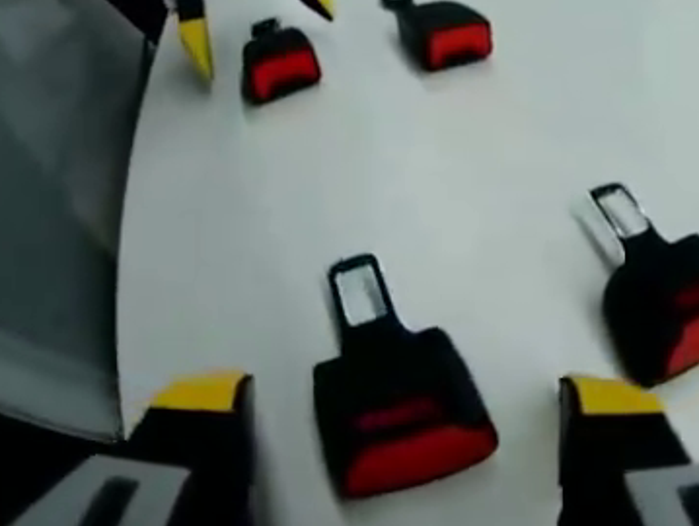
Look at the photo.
In this image, the depth of the surface at 285,425 is roughly 0.144 meters.
As the crow flies, the surface at 518,488 to the surface at 618,404 is 0.057 meters.
The distance between the camera and the surface at 518,488 comes out to 0.116 meters.
The surface at 316,330 and the surface at 618,404 differ in depth, and the closer of them is the surface at 618,404.
The straight-line distance between the surface at 413,279 and the surface at 431,156 is 0.073 meters.
The surface at 88,203 and the surface at 413,279 differ in depth, and the closer of them is the surface at 413,279.
The surface at 431,156 has a depth from the camera of 0.203 meters.
